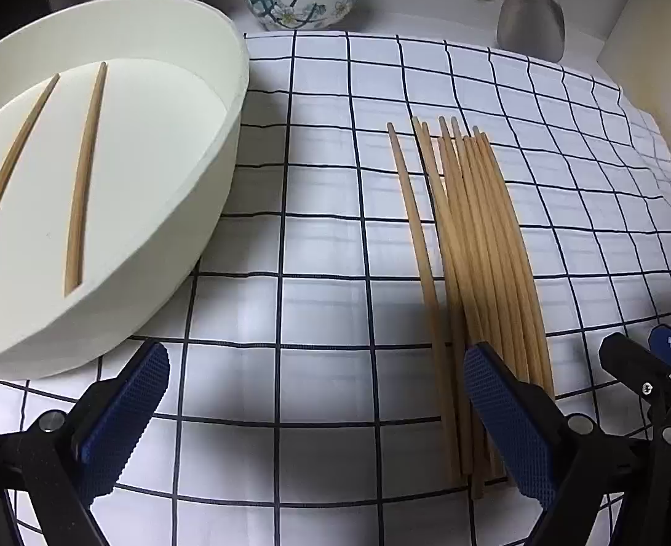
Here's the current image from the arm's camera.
Checking: how far is pixel [337, 325] from pixel [414, 369]? Report lengths in inches. Digits only.

2

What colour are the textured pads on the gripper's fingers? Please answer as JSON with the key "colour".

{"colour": "blue"}

depth from camera for the point near [532, 12]
Report lengths in inches. Digits only.

11

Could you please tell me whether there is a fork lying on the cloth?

No, there is no fork.

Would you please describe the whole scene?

A cloth with a grid of dark lines covers a surface, and a bundle of thin wooden sticks lies on it between the gripper's two fingers. To the left is a large pale container with two more sticks inside. At the top edge, part of a floral-patterned item and a grey object can be seen.

